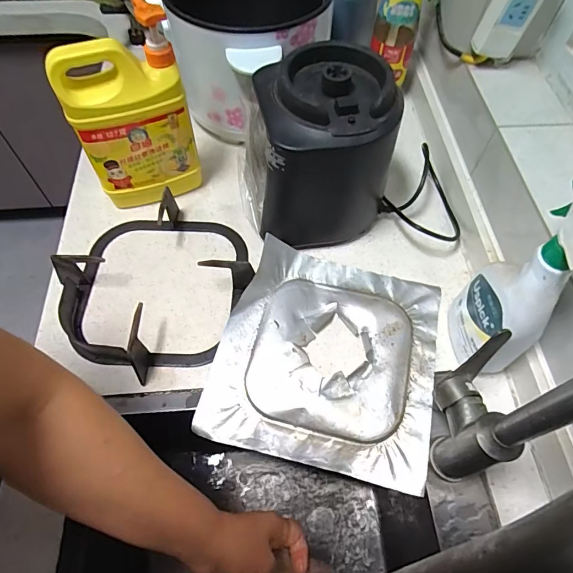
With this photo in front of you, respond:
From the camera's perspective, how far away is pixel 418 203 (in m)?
0.64

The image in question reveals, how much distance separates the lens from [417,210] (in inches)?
24.92

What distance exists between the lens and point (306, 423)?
1.559 feet

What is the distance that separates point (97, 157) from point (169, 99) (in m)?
0.13

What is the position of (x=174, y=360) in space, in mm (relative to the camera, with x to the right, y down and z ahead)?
(-137, 90, 506)

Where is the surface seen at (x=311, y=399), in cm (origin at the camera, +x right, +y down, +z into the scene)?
(2.9, 13.1, 48.0)

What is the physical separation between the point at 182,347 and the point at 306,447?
192 millimetres

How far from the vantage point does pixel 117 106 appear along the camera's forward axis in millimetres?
495

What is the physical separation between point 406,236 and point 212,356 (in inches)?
12.78

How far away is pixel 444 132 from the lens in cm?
64.5

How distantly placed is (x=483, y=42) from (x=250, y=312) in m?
0.48

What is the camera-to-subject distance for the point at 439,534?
0.42 meters

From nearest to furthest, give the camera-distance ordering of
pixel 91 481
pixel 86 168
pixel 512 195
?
1. pixel 91 481
2. pixel 512 195
3. pixel 86 168

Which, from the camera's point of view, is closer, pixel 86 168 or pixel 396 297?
pixel 396 297

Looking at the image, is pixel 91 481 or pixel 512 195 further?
pixel 512 195

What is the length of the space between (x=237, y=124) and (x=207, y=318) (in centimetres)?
32.0

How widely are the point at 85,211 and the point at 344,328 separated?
1.423ft

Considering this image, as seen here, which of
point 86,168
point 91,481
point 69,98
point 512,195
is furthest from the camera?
point 86,168

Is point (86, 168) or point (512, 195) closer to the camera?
point (512, 195)

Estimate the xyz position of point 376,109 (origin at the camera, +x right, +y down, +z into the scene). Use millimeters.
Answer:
(97, -190, 447)

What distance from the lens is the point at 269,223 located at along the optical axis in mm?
555

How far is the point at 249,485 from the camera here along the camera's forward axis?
632mm

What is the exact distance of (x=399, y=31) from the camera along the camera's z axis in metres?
0.71
